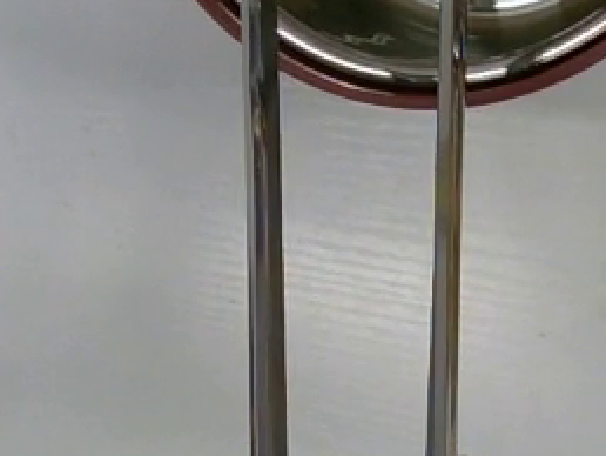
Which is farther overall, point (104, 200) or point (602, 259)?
point (104, 200)

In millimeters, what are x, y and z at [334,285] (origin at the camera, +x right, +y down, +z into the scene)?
(12, 21, 329)

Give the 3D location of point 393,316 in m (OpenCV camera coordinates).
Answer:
(0.032, 0.031, 0.325)

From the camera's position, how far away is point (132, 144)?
343 millimetres

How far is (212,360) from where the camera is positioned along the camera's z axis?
1.155ft

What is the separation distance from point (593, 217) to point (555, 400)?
0.215 ft

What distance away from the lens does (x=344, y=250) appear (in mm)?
325

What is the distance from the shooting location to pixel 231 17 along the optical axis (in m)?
0.222

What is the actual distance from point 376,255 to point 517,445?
3.32 inches

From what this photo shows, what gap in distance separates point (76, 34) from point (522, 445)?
8.32 inches

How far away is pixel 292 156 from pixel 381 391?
0.292ft

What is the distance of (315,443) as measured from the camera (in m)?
0.346

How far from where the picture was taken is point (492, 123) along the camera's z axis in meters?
0.299

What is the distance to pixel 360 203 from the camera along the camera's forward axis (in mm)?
320

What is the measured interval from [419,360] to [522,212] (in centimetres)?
6.4

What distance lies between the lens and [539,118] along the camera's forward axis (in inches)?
11.58

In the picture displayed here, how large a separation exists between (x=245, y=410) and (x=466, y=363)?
0.291ft

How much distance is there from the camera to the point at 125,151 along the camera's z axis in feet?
1.130

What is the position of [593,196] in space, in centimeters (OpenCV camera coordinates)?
(9.3, -1.0, 29.3)
